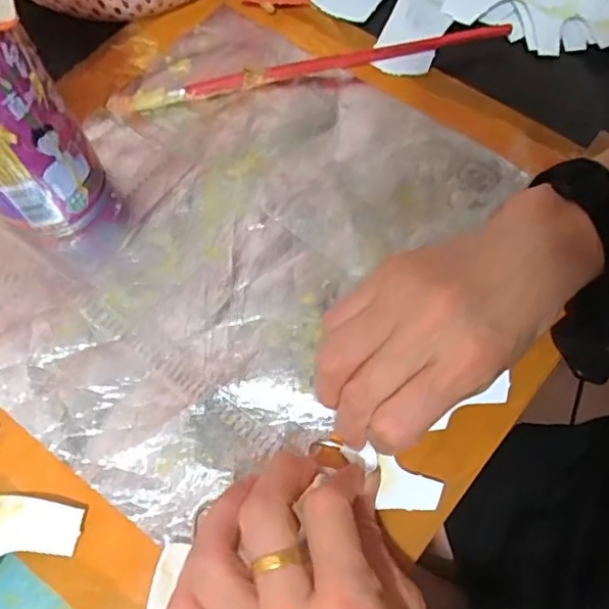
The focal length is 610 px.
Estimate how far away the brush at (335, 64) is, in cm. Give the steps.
Opposite edges: (108, 109), (511, 31)
Physical size parallel to the image plane: about 27.0 cm
Size in pixels = sqrt((511 - 108)^2 + (109 - 31)^2) = 410 px
Distance = focal length * physical size / size in pixels = 610 * 27.0 / 410 = 40.2 cm
